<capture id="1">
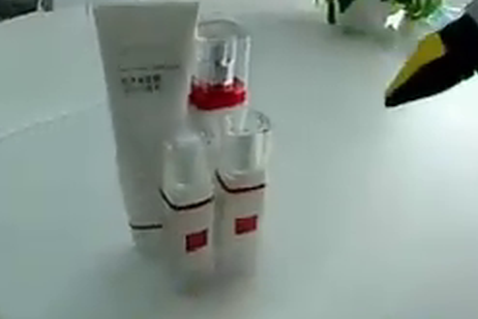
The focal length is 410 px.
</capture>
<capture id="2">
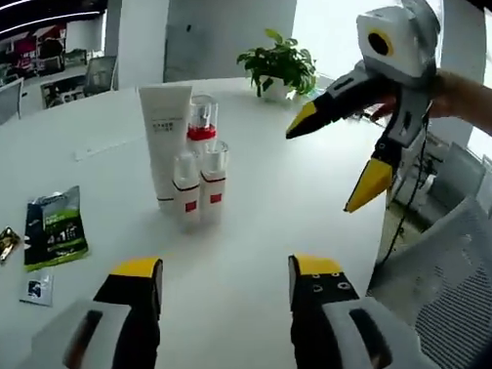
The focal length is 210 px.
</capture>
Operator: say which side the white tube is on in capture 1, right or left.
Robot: Left
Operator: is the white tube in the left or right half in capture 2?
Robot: Left
